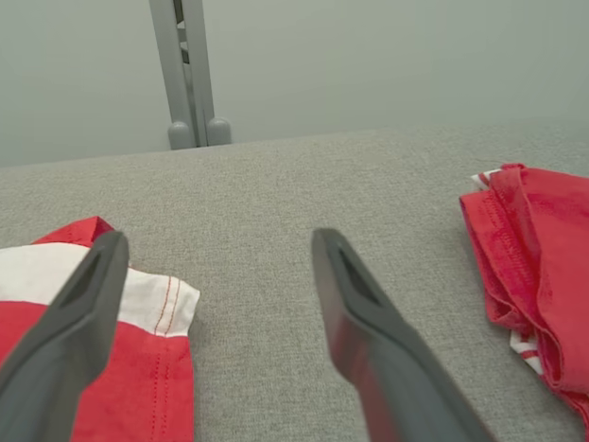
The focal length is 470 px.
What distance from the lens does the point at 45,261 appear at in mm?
221

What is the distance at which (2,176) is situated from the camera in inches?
16.00

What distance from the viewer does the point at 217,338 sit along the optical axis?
253 mm

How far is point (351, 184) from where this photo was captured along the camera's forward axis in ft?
1.243

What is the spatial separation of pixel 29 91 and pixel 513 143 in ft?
2.316

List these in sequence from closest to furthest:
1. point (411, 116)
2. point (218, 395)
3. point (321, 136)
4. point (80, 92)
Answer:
point (218, 395) < point (321, 136) < point (80, 92) < point (411, 116)

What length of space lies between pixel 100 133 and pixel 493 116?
67.3cm

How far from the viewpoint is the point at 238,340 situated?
0.828ft

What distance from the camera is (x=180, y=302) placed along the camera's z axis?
0.242 m

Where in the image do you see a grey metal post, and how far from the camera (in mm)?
(176, 10), 694 mm

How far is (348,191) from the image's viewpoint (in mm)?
371

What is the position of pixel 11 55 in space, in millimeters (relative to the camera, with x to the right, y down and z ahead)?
(-454, -270, 678)

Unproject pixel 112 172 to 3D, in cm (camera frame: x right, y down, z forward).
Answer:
(-16.5, -4.4, 40.5)

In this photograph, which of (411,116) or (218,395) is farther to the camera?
(411,116)

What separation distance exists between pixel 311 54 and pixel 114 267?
2.364 ft

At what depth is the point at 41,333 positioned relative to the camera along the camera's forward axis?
7.3 centimetres

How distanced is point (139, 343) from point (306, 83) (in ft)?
2.084

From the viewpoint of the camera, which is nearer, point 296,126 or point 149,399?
point 149,399
